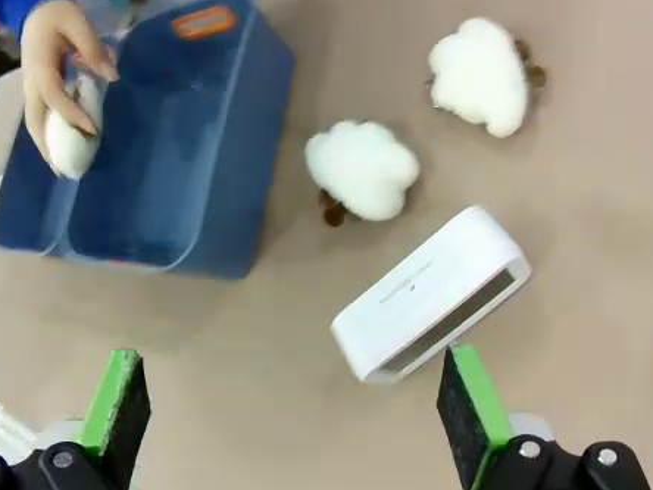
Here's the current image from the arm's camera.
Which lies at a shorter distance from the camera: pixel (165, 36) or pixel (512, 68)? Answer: pixel (512, 68)
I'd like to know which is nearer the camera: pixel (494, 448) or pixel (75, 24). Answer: pixel (494, 448)
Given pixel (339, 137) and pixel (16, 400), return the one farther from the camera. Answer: pixel (16, 400)
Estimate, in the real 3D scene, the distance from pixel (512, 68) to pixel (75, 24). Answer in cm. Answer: 37.1
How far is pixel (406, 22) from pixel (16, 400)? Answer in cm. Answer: 69.3
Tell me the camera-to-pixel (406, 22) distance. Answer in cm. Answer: 48.3
